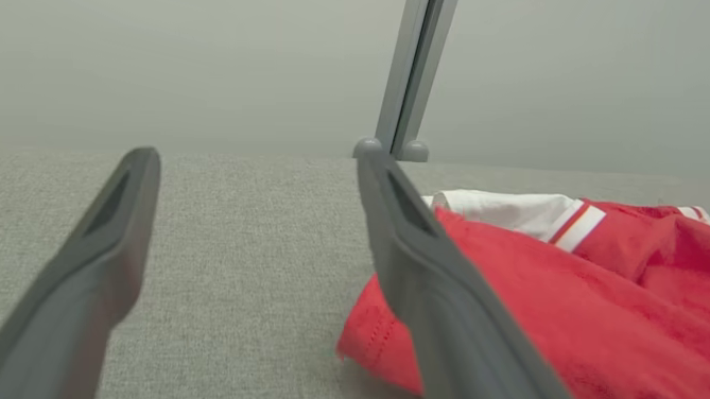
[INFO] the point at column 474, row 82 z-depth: 0.735 meters
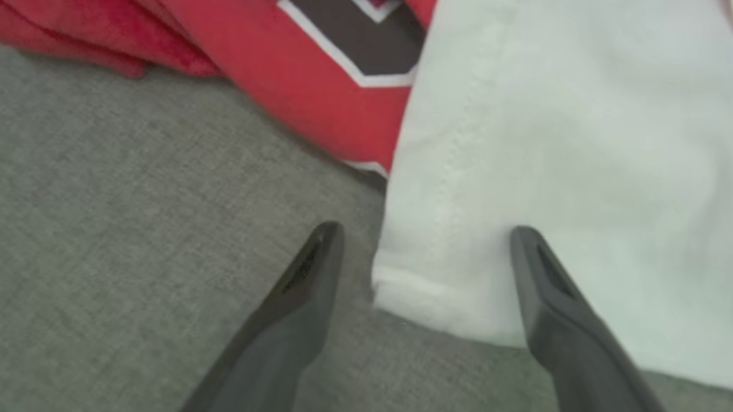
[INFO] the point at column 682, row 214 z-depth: 0.102 meters
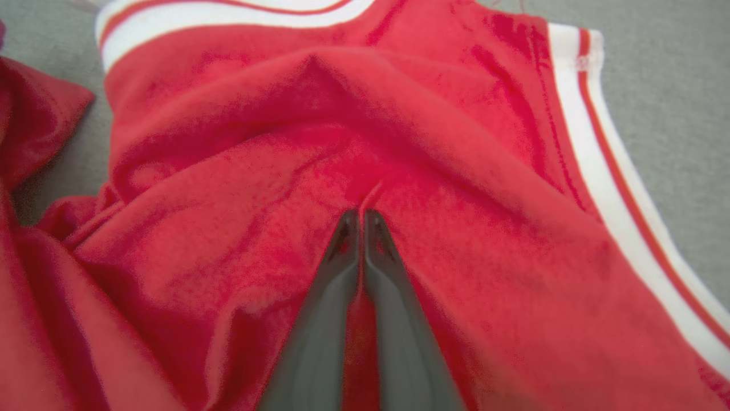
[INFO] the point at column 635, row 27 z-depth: 0.141 meters
